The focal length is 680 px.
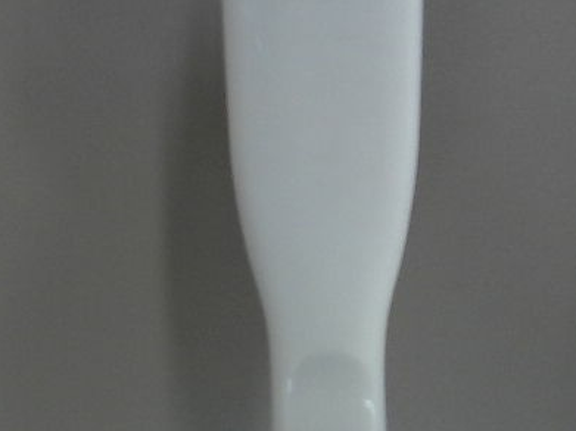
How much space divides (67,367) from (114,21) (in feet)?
0.495

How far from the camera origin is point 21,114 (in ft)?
0.934

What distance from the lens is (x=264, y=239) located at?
12.9 cm

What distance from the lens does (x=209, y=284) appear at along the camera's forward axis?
0.964 feet

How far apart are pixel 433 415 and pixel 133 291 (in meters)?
0.142

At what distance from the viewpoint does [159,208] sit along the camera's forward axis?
0.289 metres

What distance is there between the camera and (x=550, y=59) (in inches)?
11.10

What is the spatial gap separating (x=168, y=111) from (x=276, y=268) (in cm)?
17.1

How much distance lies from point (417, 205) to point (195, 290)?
0.102 metres

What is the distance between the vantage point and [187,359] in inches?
11.74

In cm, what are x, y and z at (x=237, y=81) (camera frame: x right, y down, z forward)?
(-1.0, -2.5, 12.9)

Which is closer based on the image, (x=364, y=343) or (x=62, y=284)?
(x=364, y=343)

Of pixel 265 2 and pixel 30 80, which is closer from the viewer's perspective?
pixel 265 2

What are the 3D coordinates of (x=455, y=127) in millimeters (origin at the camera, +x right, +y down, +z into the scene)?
(70, -37, 285)

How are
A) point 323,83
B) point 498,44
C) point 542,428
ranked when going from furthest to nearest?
point 542,428
point 498,44
point 323,83

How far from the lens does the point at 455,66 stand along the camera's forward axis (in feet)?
0.925

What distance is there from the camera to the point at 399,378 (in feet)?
0.980

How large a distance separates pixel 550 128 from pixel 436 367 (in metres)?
0.112

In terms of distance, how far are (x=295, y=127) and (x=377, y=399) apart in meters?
0.055

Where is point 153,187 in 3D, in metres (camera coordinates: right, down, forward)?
(-0.057, -0.012, 0.288)

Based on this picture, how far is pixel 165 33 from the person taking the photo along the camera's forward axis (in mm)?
280

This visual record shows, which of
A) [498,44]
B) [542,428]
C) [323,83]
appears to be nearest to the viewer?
[323,83]

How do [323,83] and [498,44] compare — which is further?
[498,44]
